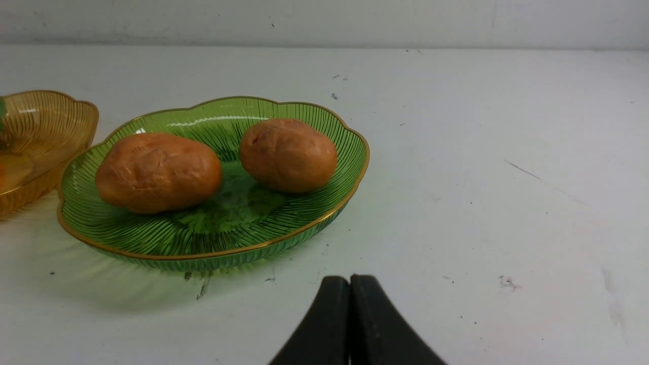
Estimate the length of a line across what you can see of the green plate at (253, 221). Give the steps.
True span ≈ 23.7 cm
Edge pixels: (58, 217), (369, 152)
Apparent span = sqrt((369 - 58)^2 + (217 - 152)^2) = 318 px
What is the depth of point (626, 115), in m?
0.517
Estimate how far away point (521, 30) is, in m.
0.687
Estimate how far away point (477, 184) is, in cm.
41.8
